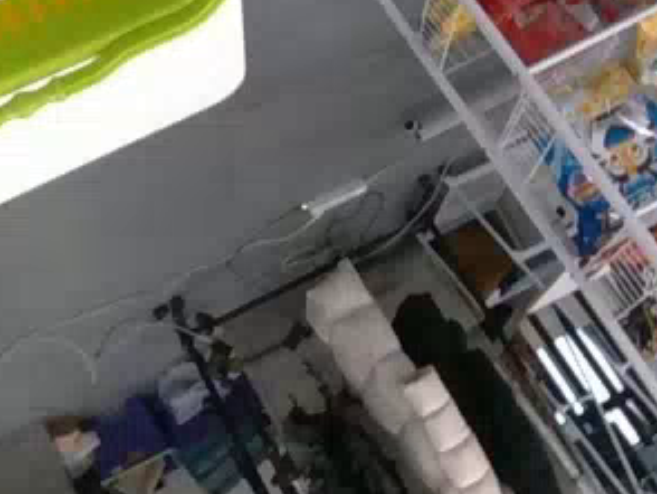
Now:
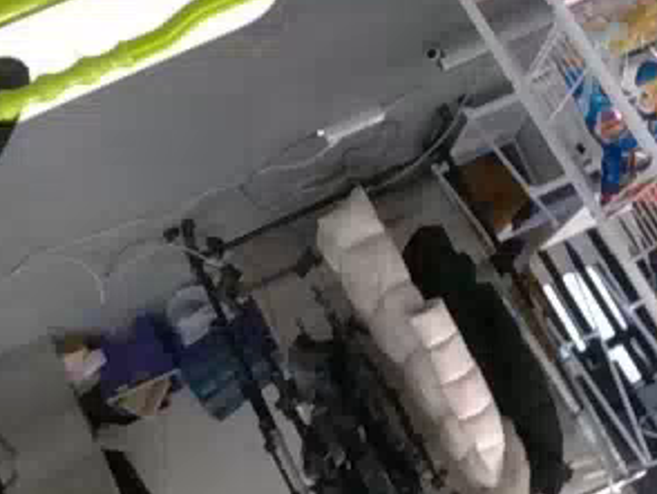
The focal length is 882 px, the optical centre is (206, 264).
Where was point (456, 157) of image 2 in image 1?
[440, 226]
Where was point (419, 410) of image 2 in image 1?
[417, 481]
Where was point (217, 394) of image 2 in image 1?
[213, 473]
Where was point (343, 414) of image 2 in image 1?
[340, 487]
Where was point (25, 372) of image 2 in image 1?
[17, 456]
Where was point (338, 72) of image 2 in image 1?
[318, 147]
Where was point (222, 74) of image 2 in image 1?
[204, 153]
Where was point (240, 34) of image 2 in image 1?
[220, 113]
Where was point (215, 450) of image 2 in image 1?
out of view
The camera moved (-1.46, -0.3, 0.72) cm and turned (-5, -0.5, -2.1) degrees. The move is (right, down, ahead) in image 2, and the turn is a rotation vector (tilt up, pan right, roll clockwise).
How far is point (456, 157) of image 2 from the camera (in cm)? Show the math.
In image 1: (440, 226)
Lens distortion: small
Without the rotation = (440, 226) rotated by (5, 0.5, 2.1) degrees = (453, 157)
Shift in x = 453 - 456 = -3 px, too small to triangulate
Depth by eye ≈ 379.8 cm
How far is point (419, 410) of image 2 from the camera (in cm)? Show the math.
In image 1: (417, 481)
Lens distortion: small
Without the rotation = (417, 481) rotated by (5, 0.5, 2.1) degrees = (415, 409)
Shift in x = 415 - 419 = -4 px, too small to triangulate
Depth by eye ≈ 336.2 cm
